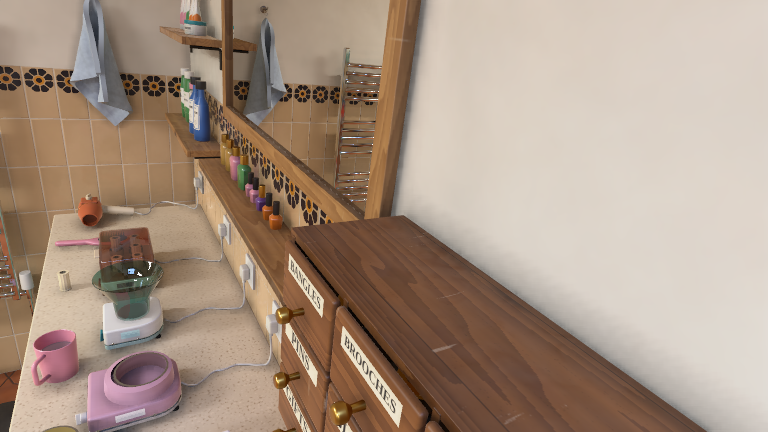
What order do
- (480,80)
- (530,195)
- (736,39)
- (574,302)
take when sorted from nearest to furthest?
(736,39)
(574,302)
(530,195)
(480,80)

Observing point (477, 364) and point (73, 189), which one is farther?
point (73, 189)

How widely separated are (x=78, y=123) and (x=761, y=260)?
2.21 meters

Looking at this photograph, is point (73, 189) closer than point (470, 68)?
No

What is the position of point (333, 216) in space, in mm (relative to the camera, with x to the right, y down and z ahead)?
(-84, 1, 724)

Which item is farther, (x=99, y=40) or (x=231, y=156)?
(x=99, y=40)

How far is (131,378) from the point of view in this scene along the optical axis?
988mm

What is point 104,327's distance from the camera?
112.0 centimetres

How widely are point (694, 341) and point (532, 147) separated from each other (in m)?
0.19

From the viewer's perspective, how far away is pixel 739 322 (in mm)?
270

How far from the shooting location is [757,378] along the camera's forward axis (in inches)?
10.43

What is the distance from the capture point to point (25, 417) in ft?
3.03

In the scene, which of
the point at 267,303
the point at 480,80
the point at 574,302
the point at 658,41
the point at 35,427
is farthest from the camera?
the point at 267,303

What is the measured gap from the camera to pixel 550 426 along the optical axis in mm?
276

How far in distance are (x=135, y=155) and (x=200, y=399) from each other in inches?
54.18

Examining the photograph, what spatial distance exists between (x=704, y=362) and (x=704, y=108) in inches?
6.52

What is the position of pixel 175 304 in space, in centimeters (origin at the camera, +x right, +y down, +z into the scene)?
(-64.0, 27.2, 134.0)

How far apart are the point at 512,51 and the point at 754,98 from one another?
0.20m

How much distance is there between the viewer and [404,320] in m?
0.36

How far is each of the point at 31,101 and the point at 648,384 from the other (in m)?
2.19

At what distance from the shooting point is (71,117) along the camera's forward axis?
1805 mm

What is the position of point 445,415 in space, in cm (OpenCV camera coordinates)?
(3.9, 12.7, 27.7)

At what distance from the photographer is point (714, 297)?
281mm
